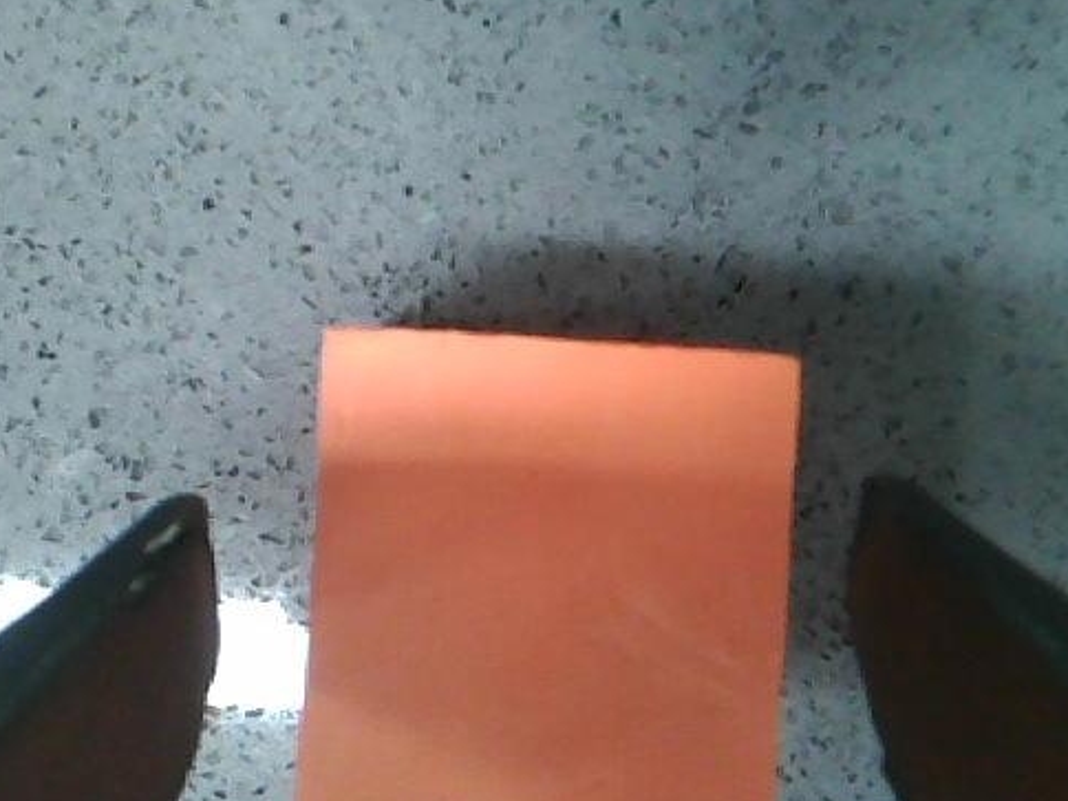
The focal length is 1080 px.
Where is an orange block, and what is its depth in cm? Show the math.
Pixel: (550, 574)
Edge pixels: (317, 575), (786, 602)
Span in the image = √((786 − 317)² + (602 − 575)²) = 470 px
Real span ≈ 5.7 cm
Distance = focal length × real span ÷ span in the image = 1080 × 5.7 ÷ 470 = 13.1 cm
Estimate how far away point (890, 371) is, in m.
0.197
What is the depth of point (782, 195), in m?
0.199
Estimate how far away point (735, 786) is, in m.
0.131
